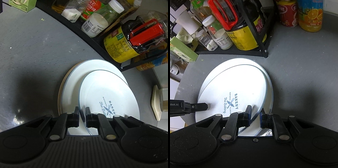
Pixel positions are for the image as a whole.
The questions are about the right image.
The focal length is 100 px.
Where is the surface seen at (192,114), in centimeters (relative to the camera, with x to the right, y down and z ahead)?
(-22.4, 11.0, 29.4)

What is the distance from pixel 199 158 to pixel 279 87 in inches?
8.32

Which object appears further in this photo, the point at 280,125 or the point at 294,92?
the point at 294,92

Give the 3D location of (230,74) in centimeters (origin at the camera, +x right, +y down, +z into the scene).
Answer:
(-5.4, -2.1, 21.6)

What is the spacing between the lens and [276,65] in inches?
9.67

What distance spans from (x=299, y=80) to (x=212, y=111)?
8.19 inches

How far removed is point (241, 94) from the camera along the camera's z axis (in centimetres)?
18.3

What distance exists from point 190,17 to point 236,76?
31.0cm

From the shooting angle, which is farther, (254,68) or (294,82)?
(294,82)

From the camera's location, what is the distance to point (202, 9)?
0.22 m

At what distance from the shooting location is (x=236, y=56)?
12.03 inches

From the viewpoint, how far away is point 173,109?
0.13m

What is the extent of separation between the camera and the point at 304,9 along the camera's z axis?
0.18 m

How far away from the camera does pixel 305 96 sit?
0.19 metres

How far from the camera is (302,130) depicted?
0.06m

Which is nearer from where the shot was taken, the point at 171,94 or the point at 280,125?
the point at 280,125

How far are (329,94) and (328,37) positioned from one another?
0.594 feet

